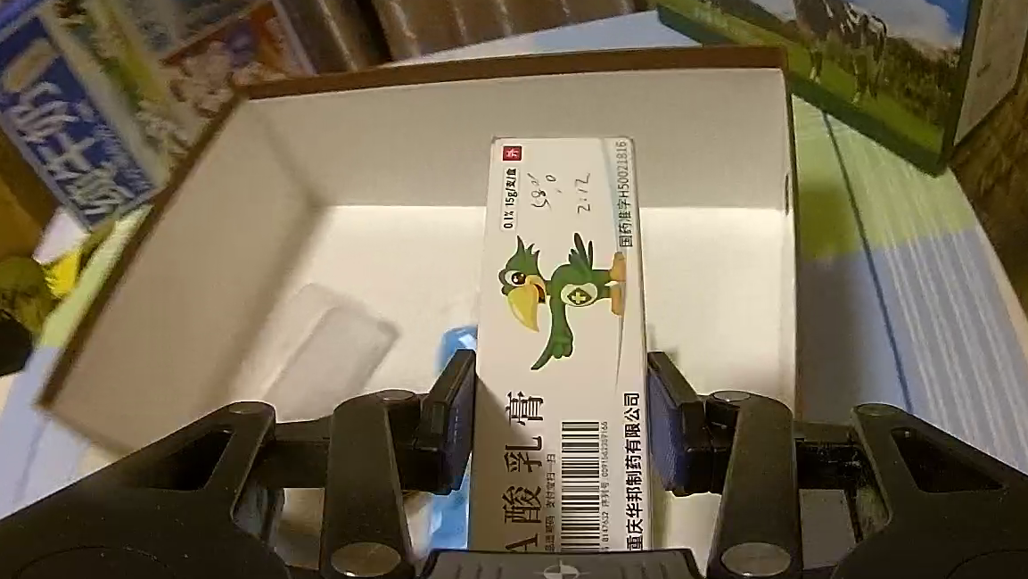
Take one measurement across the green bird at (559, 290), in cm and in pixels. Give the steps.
Real size: about 2.6 cm
Edges: (512, 309), (623, 265)
Apparent size = sqrt((623 - 512)^2 + (309 - 265)^2) = 119 px
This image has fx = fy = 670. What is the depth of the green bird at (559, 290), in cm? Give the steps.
Distance = focal length * real size / apparent size = 670 * 2.6 / 119 = 14.6 cm
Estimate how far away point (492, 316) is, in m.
0.139
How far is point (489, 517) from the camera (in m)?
0.119
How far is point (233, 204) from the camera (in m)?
0.402
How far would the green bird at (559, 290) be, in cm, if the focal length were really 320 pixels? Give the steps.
Distance = focal length * real size / apparent size = 320 * 2.6 / 119 = 7.0 cm
